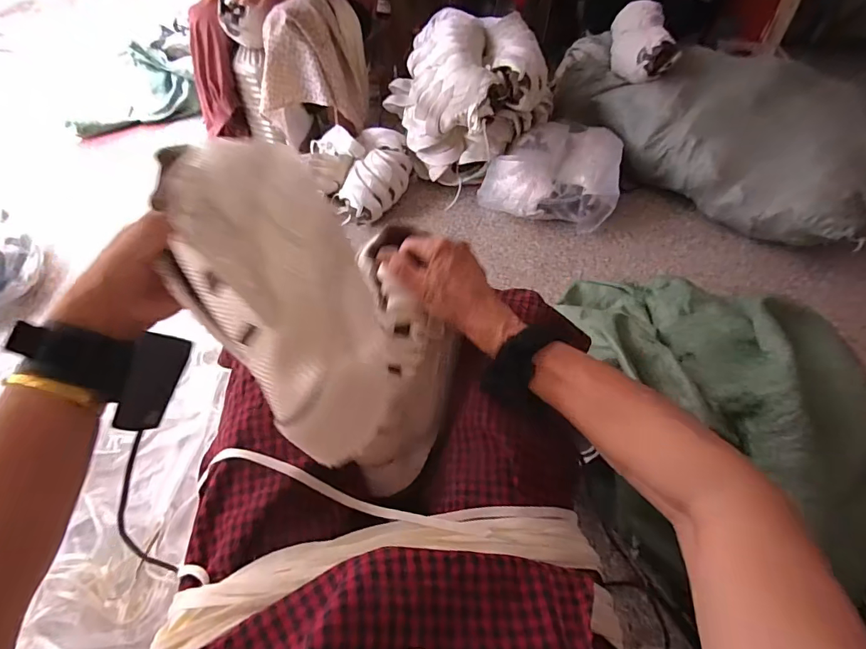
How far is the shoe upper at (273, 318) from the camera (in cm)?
29.4
